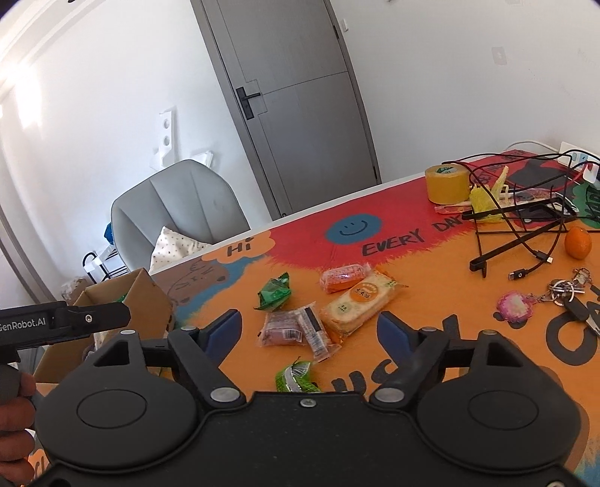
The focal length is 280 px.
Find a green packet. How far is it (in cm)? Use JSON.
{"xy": [276, 292], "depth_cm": 33.0}
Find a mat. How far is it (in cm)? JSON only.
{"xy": [431, 300], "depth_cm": 28.4}
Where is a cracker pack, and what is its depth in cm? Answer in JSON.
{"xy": [360, 304], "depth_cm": 28.4}
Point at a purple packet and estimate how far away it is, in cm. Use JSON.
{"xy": [281, 332], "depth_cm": 28.4}
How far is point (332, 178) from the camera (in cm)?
200.1
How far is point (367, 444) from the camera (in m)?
0.04
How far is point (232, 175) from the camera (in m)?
1.87
